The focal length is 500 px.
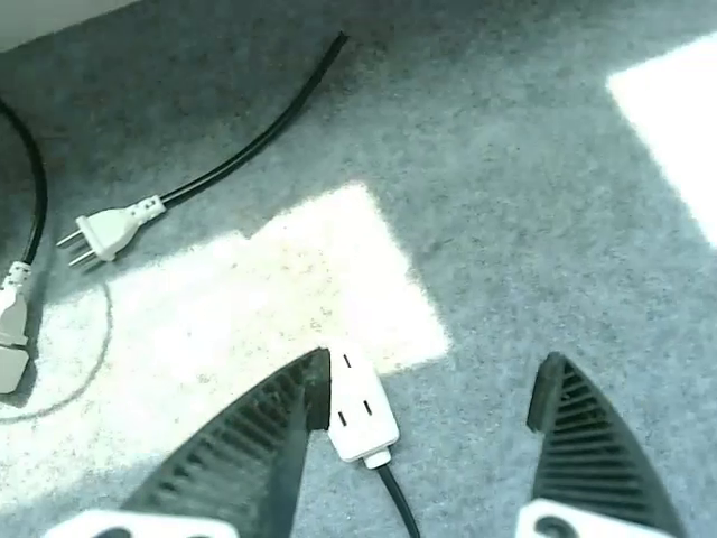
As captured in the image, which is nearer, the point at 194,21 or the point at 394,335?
the point at 394,335

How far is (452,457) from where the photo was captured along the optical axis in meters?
0.23

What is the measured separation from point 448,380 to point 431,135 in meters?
0.12

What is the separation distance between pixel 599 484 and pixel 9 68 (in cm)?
33.4

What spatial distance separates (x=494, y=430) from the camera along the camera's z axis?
0.773 ft

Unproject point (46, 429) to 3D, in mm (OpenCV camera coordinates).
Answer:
(-155, 76, 241)

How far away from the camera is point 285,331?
0.25 m

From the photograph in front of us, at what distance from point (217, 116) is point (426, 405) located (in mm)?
181

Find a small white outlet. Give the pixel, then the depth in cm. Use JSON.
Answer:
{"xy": [361, 408], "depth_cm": 22.5}

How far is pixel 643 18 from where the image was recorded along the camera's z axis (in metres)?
0.27

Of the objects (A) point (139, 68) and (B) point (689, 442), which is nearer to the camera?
(B) point (689, 442)

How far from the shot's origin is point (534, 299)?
24.6 centimetres

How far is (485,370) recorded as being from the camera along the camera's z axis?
240 mm

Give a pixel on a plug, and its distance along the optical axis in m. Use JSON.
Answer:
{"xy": [101, 233], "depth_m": 0.244}

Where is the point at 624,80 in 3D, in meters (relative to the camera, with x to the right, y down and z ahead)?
(0.131, -0.098, 0.263)

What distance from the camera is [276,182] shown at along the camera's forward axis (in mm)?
259

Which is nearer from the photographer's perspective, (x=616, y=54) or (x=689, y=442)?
(x=689, y=442)

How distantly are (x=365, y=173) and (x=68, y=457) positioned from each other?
0.20 metres

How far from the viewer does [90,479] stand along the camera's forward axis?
23.7 cm
